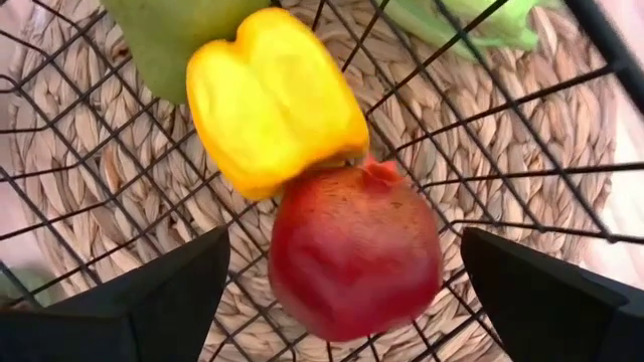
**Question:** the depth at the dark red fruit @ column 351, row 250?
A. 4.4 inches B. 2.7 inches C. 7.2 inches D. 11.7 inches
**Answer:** A

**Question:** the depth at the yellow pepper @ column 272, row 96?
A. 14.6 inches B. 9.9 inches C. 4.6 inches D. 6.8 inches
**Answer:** C

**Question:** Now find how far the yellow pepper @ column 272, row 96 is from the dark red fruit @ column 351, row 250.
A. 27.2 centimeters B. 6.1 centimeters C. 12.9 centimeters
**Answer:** B

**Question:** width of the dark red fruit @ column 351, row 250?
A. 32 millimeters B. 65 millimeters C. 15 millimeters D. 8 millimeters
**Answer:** B

